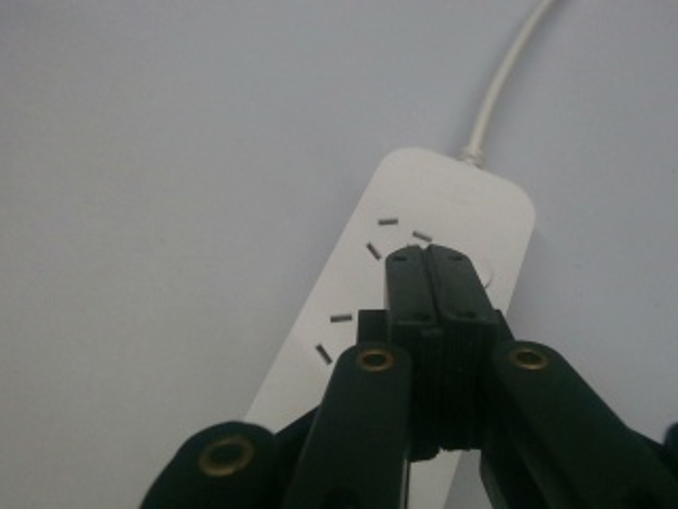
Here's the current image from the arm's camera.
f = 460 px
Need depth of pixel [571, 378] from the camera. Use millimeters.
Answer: Maybe 64 millimeters.
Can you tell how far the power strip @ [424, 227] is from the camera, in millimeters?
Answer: I'd estimate 175 millimeters.
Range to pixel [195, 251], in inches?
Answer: That's 8 inches.
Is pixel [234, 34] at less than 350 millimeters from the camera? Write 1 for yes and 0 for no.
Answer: 1
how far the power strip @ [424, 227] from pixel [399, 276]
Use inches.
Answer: About 3 inches apart.
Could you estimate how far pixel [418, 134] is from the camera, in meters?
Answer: 0.23 meters.
